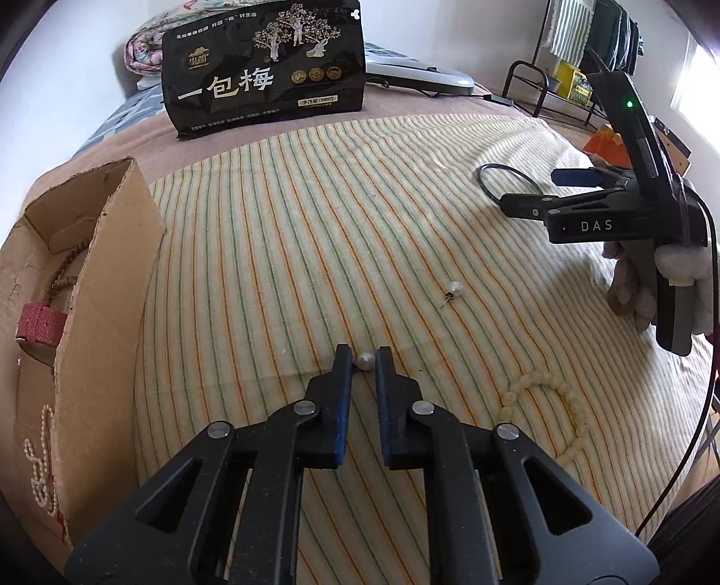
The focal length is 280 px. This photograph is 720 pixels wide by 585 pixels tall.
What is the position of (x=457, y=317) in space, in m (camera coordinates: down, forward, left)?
(0.017, 0.139, -0.050)

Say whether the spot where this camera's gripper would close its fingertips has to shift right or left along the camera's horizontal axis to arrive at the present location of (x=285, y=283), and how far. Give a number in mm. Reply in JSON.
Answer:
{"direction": "left", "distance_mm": 40}

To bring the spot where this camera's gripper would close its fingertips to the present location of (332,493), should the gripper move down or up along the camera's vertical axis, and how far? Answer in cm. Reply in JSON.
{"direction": "down", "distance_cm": 5.0}

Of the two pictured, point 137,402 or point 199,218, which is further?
point 199,218

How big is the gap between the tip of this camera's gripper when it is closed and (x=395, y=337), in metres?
0.019

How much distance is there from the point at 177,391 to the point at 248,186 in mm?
150

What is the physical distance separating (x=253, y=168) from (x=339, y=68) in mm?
166

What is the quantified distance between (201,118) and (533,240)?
1.149ft

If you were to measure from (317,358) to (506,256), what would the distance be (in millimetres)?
134

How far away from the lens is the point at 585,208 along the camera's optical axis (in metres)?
0.121

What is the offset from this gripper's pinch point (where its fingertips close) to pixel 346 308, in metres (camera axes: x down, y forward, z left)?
(-0.023, 0.007, 0.007)

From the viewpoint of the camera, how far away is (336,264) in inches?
5.99

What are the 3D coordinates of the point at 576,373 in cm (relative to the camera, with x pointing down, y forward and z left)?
(5.2, 12.2, -12.7)

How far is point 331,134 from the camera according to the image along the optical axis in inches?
9.41

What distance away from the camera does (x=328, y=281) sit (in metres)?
0.146

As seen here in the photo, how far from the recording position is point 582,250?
181 millimetres

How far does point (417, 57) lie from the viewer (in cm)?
125.2

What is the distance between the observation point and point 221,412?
0.103 meters

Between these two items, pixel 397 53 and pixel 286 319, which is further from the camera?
pixel 397 53

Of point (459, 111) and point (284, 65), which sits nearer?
point (284, 65)

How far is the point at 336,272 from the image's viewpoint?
149mm

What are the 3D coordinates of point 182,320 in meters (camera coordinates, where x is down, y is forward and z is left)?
(0.019, 0.126, 0.095)

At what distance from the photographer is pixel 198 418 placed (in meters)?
0.100

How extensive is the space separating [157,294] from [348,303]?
0.378ft

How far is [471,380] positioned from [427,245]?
0.084 metres

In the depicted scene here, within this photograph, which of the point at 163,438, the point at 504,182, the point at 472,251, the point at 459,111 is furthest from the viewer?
the point at 459,111

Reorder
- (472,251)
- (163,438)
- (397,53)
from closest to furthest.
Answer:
1. (163,438)
2. (472,251)
3. (397,53)
